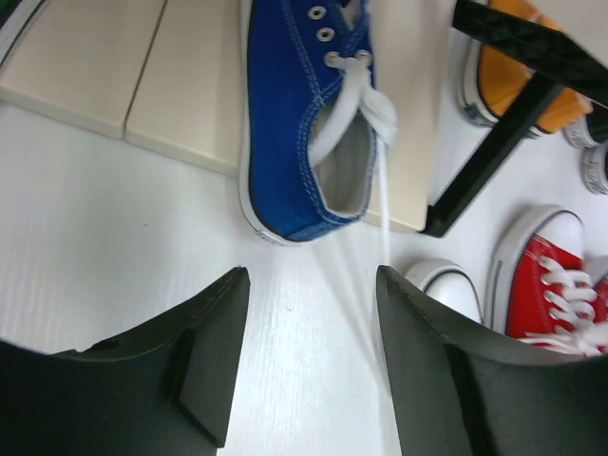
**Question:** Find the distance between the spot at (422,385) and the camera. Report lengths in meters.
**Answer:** About 0.086 m.

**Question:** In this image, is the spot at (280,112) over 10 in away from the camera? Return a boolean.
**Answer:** False

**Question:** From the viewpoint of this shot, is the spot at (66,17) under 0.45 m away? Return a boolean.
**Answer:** True

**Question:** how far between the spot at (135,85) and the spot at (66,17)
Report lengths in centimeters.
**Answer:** About 4.8 cm apart.

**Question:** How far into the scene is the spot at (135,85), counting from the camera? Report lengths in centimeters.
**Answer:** Approximately 22.0 cm.

